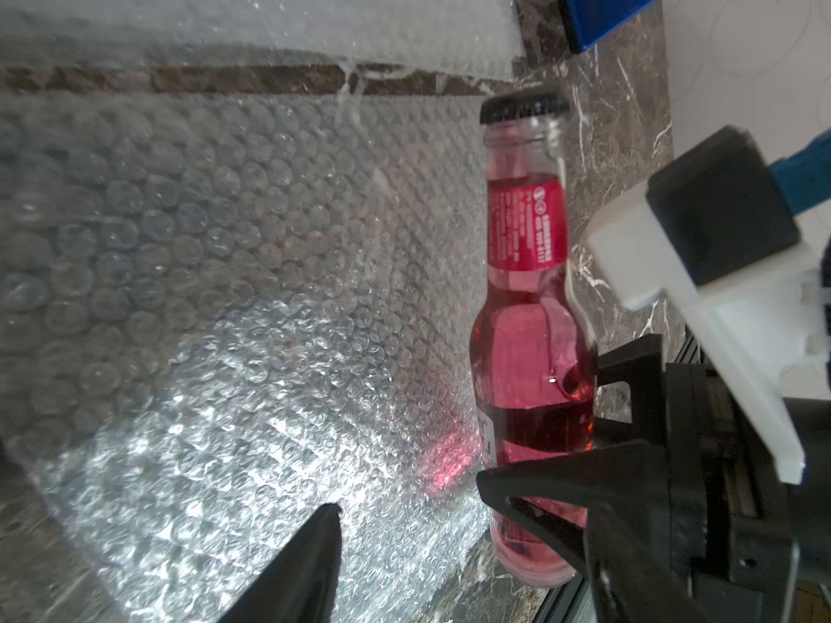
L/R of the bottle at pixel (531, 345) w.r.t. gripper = right
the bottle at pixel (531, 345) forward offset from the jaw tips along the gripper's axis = 2 in
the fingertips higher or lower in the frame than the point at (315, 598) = higher
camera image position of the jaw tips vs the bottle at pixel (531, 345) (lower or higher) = lower
